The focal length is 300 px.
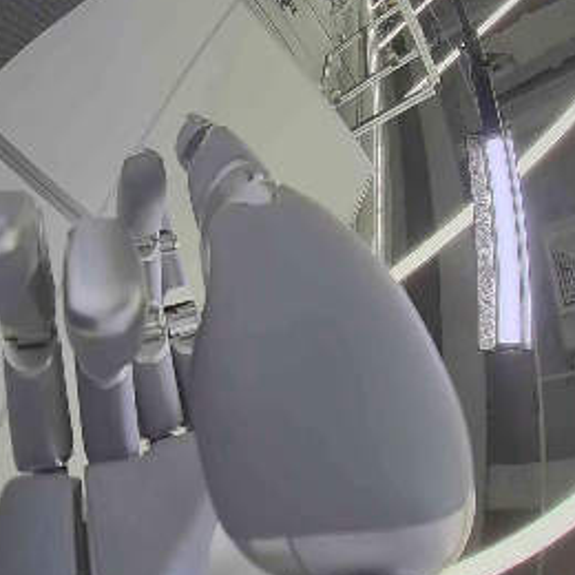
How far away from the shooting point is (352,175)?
5.209ft

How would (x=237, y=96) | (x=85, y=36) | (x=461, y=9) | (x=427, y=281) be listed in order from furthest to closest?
(x=427, y=281)
(x=237, y=96)
(x=85, y=36)
(x=461, y=9)

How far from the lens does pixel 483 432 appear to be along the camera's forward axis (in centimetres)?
185.4

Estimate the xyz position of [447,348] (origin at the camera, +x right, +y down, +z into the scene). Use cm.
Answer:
(129.9, 40.7, 226.5)

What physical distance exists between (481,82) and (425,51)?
3.013ft

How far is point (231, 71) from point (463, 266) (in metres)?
2.193

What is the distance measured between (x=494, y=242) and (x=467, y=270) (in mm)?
2030

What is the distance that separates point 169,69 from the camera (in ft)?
3.010

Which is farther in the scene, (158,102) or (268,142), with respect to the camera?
(268,142)

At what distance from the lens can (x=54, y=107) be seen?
697 millimetres

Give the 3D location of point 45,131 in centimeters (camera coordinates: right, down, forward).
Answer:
(-76.6, -39.2, 69.3)

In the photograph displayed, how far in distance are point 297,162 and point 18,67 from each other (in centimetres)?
118.2

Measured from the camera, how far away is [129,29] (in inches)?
31.35

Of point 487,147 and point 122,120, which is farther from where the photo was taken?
point 122,120

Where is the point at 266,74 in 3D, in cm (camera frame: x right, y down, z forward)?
(-7.2, -73.7, 116.0)

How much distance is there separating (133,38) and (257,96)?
1.785 ft

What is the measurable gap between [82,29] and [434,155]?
111.72 inches

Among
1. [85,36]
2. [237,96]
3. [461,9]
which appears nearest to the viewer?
[461,9]

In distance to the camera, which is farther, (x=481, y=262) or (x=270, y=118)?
(x=270, y=118)

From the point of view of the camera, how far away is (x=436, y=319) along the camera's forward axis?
7.900 feet

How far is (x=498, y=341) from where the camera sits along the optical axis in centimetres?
51.7

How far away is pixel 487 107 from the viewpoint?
558 mm

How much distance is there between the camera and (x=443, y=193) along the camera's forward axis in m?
2.468
